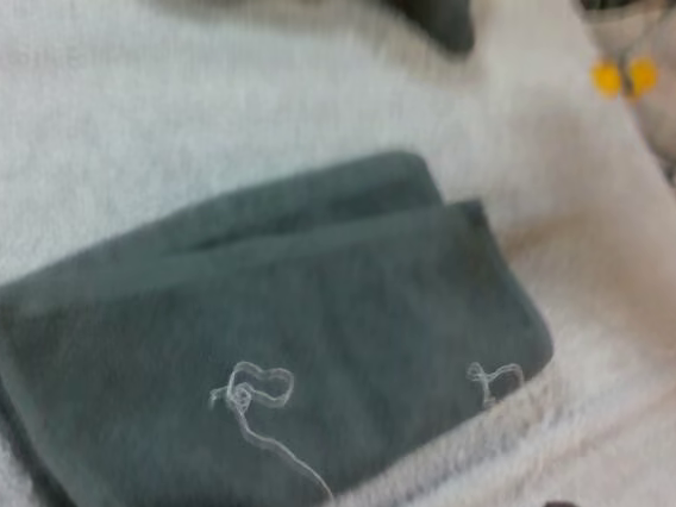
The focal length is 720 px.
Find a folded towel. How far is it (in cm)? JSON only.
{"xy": [267, 345], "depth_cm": 32.3}
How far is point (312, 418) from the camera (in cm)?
32.3
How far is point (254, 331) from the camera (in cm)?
32.2
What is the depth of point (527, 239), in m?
0.494
